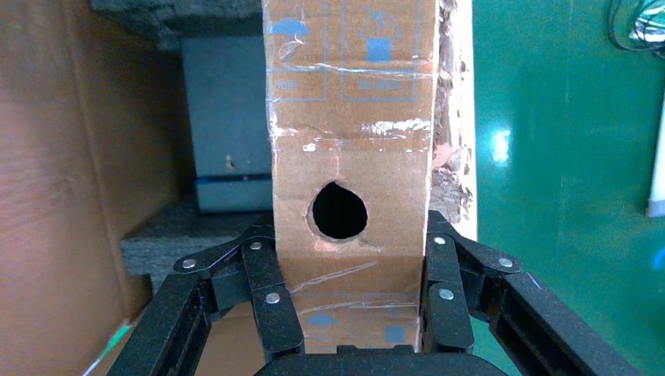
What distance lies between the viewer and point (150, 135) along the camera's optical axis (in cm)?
42.2

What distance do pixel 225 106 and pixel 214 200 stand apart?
120 millimetres

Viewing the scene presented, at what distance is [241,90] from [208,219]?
0.164m

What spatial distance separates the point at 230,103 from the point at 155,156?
11.8 centimetres

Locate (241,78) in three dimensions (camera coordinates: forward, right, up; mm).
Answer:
(420, -115, 140)

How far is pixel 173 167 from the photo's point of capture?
0.474 metres

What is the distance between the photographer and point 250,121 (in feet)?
1.423

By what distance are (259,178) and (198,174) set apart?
0.078 meters

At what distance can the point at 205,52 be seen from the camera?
411 mm

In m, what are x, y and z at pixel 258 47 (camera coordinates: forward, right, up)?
(0.413, -0.093, 0.175)

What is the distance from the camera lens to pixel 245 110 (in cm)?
43.0

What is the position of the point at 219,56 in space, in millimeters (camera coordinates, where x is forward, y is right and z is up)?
(412, -139, 165)

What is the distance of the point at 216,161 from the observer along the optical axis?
1.454 feet

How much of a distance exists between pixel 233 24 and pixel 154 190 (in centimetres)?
22.3

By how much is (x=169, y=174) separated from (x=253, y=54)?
19.7cm

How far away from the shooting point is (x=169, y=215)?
430 mm

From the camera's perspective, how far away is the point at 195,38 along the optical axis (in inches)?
16.07

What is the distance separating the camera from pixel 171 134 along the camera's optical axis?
0.470 metres
